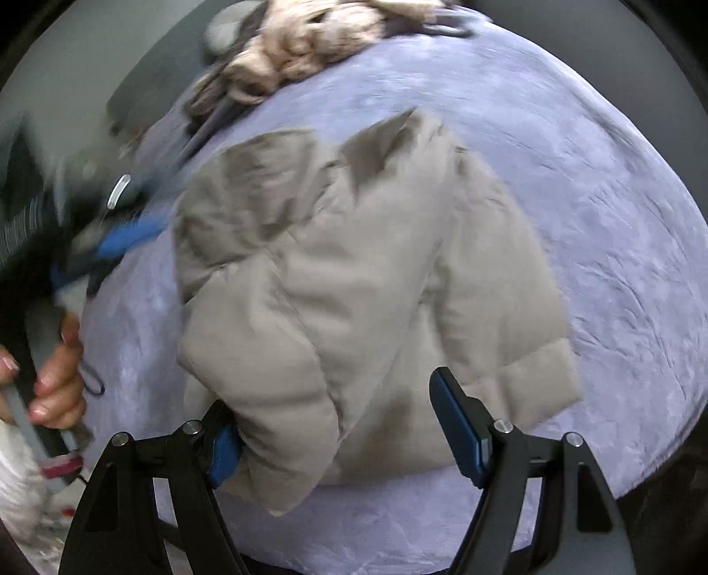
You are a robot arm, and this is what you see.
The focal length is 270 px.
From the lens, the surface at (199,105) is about 18.4 inches away.
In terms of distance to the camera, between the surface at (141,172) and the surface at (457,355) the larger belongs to the surface at (141,172).
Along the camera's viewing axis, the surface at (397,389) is 5.8 inches out.
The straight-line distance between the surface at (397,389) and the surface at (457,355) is 1.6 inches.
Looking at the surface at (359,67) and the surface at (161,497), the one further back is the surface at (359,67).
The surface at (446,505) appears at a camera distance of 5.7 inches.
